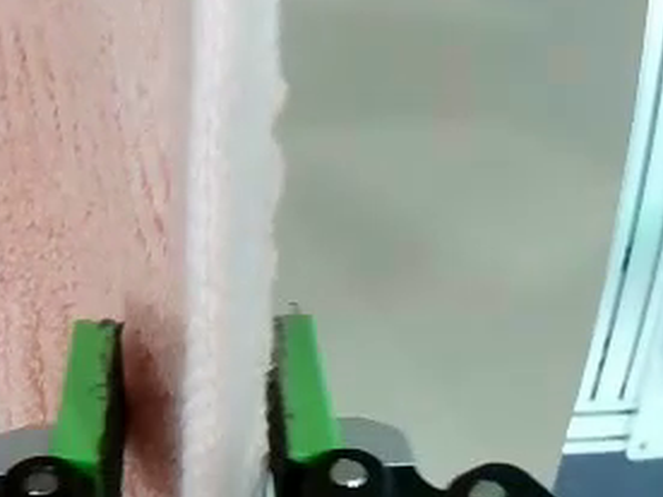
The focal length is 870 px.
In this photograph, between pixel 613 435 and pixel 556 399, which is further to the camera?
pixel 613 435

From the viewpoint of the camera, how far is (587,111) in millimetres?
514

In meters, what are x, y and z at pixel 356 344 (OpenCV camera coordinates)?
(0.017, 0.063, 0.567)

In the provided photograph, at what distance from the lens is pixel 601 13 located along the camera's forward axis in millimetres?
489

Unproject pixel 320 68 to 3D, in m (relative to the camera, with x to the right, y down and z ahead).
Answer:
(-0.005, -0.102, 0.488)

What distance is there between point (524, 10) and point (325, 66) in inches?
4.76

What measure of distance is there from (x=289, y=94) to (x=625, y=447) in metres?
0.53

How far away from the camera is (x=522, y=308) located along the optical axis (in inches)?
22.34

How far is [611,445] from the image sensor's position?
811 millimetres

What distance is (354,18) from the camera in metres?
0.48

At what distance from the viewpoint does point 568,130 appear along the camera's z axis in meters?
0.52

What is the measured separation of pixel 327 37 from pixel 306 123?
5.2 centimetres

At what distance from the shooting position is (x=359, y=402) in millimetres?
586

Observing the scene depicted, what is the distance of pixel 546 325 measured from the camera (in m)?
0.57

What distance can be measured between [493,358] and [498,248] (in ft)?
0.27

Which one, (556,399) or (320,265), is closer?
(320,265)

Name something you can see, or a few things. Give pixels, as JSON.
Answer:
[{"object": "salmon-pink terry towel", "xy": [58, 27]}]

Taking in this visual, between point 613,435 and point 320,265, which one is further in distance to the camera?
point 613,435
